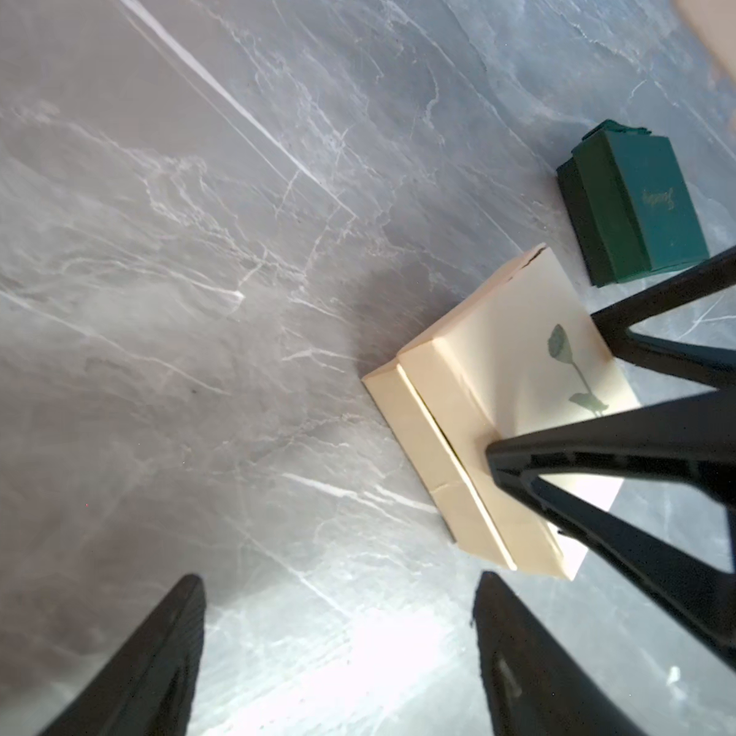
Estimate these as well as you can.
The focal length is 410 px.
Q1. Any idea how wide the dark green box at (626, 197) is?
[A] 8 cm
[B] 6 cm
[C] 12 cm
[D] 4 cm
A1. [A]

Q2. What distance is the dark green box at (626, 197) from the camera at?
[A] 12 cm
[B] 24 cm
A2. [B]

